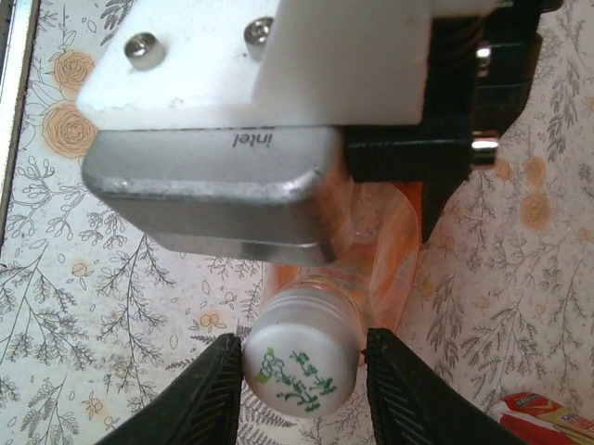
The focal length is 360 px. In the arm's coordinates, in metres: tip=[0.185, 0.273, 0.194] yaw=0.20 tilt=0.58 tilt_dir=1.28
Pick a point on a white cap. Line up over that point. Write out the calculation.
White cap: at (303, 345)
Going straight down, the gripper lands at: (305, 346)
Gap right in the picture ≈ -0.005 m
Gap up in the picture ≈ 0.003 m
Picture right, in the arm's axes = (cos(yaw), sin(yaw)) = (cos(0.20), sin(0.20)) = (0.980, 0.199)
Picture up, in the arm's axes = (-sin(yaw), cos(yaw)) = (-0.199, 0.980)
Move = gap right · picture right + gap up · picture up = -0.005 · (0.980, 0.199) + 0.003 · (-0.199, 0.980) = (-0.005, 0.002) m
New position = tip + move = (0.185, 0.273) + (-0.005, 0.002) = (0.180, 0.275) m
Length of the move = √((-0.005)² + 0.002²) = 0.005 m
Lined up to begin with (within 0.02 m)? 0.005 < 0.02, so yes
